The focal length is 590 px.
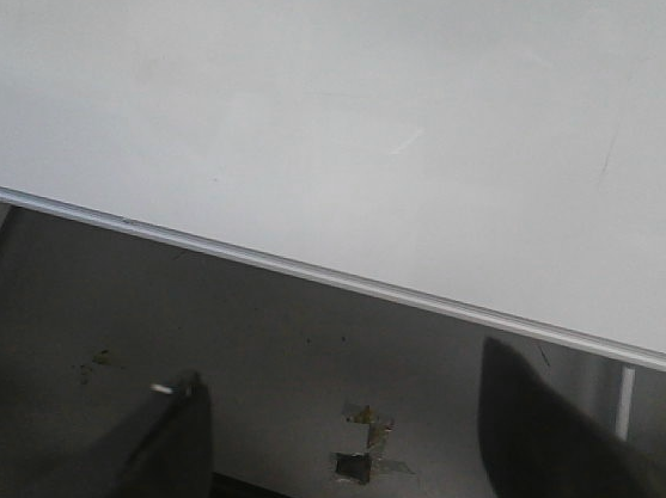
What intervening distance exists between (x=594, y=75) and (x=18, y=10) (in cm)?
37.0

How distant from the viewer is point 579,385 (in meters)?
1.062

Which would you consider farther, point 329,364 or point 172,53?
point 329,364

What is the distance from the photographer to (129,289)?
1190 millimetres

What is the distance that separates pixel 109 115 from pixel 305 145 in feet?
0.495

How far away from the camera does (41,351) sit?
3.807ft

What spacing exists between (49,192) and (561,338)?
439 mm

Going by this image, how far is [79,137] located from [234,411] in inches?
29.35

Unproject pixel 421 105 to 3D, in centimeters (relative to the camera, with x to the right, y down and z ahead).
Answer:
(5.5, -9.0, 36.8)

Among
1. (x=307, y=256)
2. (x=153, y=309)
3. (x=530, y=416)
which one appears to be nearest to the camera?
(x=530, y=416)

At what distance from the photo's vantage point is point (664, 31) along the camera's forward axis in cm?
30.6

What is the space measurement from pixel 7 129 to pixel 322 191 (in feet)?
0.853

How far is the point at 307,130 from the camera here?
1.320 ft

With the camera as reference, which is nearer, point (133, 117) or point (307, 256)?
point (133, 117)

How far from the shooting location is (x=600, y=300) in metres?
0.429

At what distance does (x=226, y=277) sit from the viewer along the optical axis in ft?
3.880

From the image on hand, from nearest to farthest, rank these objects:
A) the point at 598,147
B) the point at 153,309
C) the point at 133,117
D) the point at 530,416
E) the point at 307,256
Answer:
the point at 530,416
the point at 598,147
the point at 133,117
the point at 307,256
the point at 153,309

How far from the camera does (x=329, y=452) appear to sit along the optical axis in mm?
1058

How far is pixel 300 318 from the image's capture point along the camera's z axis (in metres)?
1.143

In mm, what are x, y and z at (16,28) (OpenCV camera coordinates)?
(-218, -152, 410)

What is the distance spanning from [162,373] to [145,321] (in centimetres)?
10.9

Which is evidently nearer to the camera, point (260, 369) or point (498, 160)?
point (498, 160)

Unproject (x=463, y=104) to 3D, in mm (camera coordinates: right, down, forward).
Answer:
(80, -89, 361)
